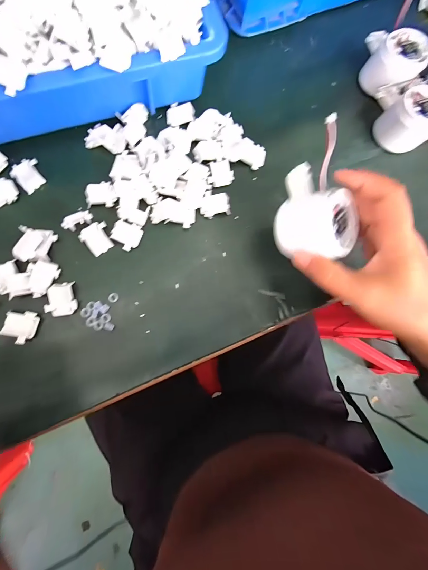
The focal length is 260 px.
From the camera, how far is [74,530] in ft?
2.927

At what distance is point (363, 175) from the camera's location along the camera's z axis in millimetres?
210

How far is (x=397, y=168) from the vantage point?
0.337 meters

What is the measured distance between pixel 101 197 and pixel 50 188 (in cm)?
6.8

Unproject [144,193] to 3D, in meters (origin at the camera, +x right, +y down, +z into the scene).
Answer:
(-0.081, -0.106, 0.277)

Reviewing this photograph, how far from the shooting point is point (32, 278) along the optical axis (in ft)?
0.812

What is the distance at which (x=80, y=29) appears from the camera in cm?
18.7

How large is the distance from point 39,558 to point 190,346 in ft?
3.409

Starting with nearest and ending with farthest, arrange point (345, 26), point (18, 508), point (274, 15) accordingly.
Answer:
point (274, 15)
point (345, 26)
point (18, 508)

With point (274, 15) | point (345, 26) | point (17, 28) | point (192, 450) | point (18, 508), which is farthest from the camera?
point (18, 508)

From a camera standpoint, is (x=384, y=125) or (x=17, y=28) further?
(x=384, y=125)

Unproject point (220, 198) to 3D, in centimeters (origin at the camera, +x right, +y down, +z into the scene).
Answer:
(0.6, -10.2, 28.9)

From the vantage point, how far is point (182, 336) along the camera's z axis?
10.92 inches

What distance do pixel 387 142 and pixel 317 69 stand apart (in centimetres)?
14.0

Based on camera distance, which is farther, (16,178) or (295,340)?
(295,340)

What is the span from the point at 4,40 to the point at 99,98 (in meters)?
0.089

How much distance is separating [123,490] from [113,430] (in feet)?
0.296

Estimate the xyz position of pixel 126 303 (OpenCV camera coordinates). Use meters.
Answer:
(-0.095, 0.018, 0.272)

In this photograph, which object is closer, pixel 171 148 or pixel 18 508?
pixel 171 148

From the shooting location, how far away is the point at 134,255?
0.902ft

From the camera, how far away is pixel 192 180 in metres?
0.284

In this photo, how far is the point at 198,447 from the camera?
50.5 cm

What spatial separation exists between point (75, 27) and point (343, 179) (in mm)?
265
